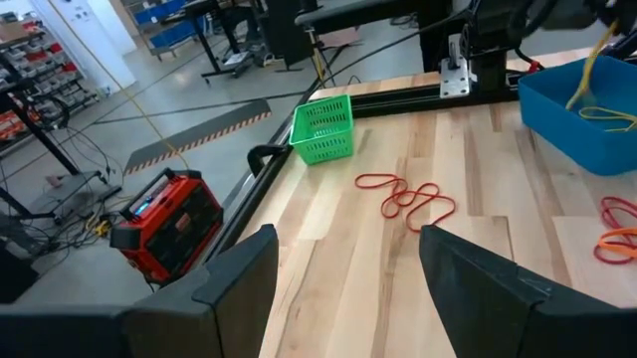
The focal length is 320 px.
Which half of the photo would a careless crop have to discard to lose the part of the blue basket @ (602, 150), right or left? Right.
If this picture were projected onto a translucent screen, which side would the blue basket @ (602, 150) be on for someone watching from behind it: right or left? Left.
